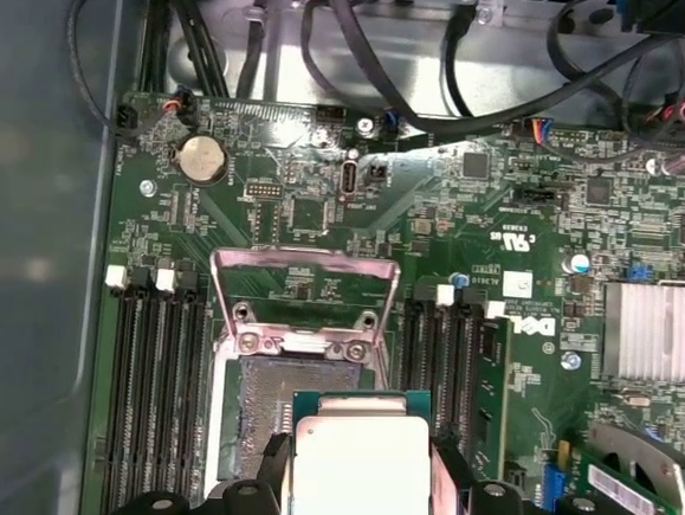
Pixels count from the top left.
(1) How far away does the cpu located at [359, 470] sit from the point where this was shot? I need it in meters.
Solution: 0.147
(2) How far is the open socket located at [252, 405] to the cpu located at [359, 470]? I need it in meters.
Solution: 0.071
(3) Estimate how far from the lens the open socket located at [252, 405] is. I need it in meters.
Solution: 0.203
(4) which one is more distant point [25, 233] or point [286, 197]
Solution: point [286, 197]
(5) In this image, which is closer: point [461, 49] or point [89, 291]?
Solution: point [89, 291]
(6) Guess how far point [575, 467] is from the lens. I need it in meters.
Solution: 0.192
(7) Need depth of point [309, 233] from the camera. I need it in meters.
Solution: 0.212
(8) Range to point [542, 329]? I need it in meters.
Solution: 0.213
